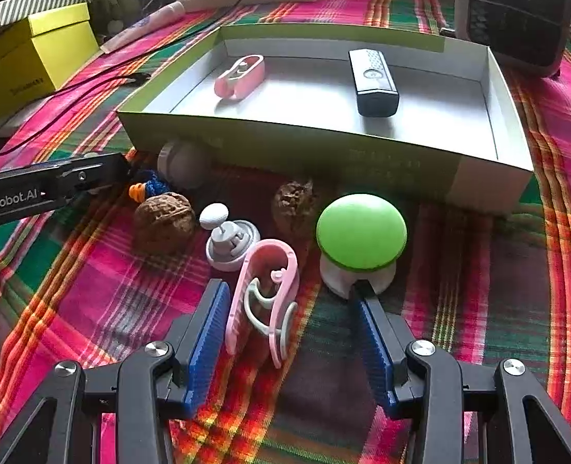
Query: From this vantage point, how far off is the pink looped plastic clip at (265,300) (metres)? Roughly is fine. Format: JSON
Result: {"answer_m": 0.12}
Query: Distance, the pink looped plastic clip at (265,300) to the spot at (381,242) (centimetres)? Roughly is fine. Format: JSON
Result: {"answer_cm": 5}
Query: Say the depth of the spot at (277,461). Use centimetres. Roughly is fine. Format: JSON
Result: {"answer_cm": 10}
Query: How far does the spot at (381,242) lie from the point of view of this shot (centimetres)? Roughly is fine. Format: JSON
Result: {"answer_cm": 11}
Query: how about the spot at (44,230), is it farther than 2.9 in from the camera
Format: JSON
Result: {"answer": true}
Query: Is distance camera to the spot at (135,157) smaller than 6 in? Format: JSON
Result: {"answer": false}
